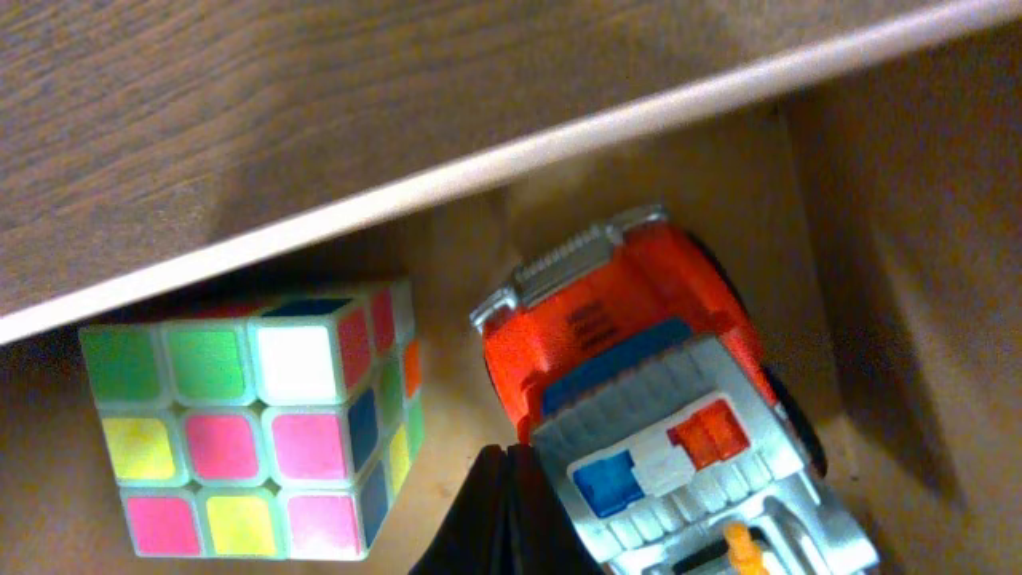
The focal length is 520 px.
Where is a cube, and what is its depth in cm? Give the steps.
Pixel: (310, 334)
Opposite edges: (253, 353), (371, 349)
Span in pixels = sqrt((371 - 253)^2 + (353 - 349)^2) = 118 px
Actual span ≈ 2.4 cm
Distance = focal length * actual span / span in pixels = 520 * 2.4 / 118 = 10.6 cm
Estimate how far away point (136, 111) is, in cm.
15.7
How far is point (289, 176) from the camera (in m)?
0.16
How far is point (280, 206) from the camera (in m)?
0.16
